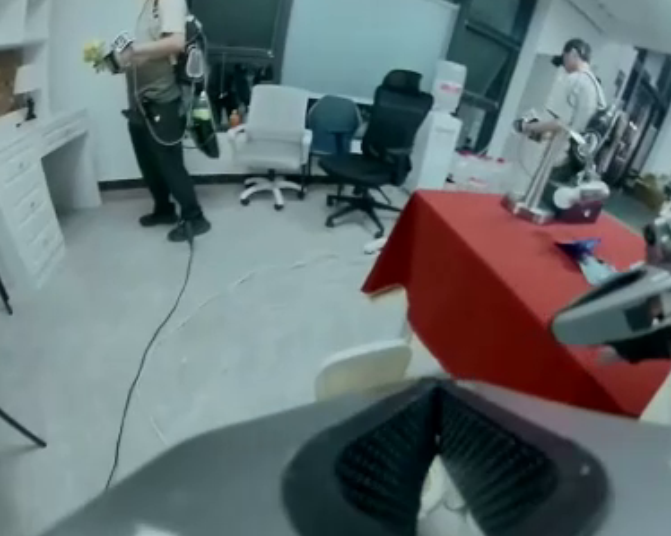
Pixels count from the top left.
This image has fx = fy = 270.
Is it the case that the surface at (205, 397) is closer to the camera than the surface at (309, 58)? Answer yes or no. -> yes
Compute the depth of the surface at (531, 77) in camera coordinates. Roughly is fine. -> 7 feet
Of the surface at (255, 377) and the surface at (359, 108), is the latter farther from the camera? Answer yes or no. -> yes
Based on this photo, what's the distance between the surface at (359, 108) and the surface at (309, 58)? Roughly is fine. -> 2 feet
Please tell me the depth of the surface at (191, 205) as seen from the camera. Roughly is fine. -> 6 feet
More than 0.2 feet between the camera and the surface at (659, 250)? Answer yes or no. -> yes
